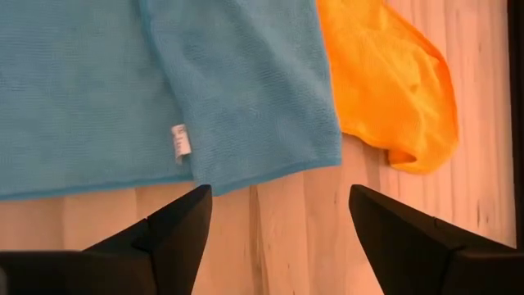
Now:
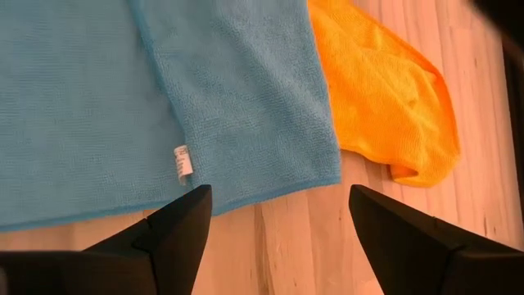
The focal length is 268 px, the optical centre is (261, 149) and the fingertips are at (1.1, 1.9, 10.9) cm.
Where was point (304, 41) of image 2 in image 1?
[307, 18]
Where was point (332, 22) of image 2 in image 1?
[337, 0]
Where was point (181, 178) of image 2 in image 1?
[178, 157]
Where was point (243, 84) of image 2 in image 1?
[243, 61]
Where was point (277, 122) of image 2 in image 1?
[277, 102]
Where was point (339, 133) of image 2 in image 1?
[340, 115]
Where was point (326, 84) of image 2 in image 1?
[328, 64]
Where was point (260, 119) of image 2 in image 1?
[260, 98]
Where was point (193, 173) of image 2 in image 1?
[191, 153]
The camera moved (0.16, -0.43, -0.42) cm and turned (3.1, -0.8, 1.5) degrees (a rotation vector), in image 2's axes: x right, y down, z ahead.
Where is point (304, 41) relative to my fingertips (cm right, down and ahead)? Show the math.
Same point in image 1: (307, 18)
Lens distortion: small
Without the rotation = (307, 18) rotated by (-3.1, 0.8, -1.5) degrees = (306, 34)
Disparity in y = 34 - 41 = -7 px, too small to triangulate
Estimated depth ≈ 22.6 cm
Right of the camera = (x - centre x) × depth / focal length = (304 - 261) × 22.6 / 268 = 3.6 cm
Down from the camera = (y - centre y) × depth / focal length = (41 - 149) × 22.6 / 268 = -9.1 cm
From the fingertips = (right, down, depth) - fingertips = (3.6, -9.1, 22.6) - (1.1, 1.9, 10.9) = (2.5, -11.0, 11.7) cm
Would the fingertips close on that exact spot? no
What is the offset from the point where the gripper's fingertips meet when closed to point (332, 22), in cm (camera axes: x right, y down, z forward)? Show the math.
Same point in image 1: (337, 0)
Lens distortion: small
Without the rotation = (337, 0) rotated by (-3.1, 0.8, -1.5) degrees = (335, 16)
Disparity in y = 16 - 22 = -6 px, too small to triangulate
Estimated depth ≈ 24.9 cm
Right of the camera = (x - centre x) × depth / focal length = (332 - 261) × 24.9 / 268 = 6.6 cm
Down from the camera = (y - centre y) × depth / focal length = (22 - 149) × 24.9 / 268 = -11.8 cm
From the fingertips = (right, down, depth) - fingertips = (6.6, -11.8, 24.9) - (1.1, 1.9, 10.9) = (5.5, -13.7, 14.0) cm
Would the fingertips close on that exact spot? no
